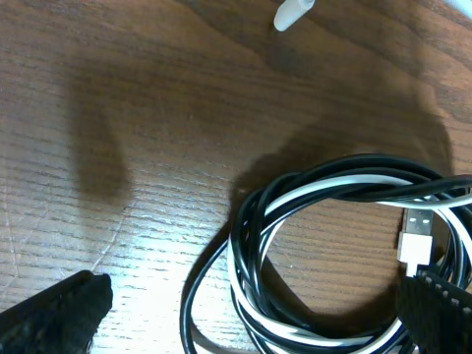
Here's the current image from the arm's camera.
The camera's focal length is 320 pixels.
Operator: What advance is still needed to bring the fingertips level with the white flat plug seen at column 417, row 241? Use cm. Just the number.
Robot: 4.8
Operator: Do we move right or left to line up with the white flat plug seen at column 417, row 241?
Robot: right
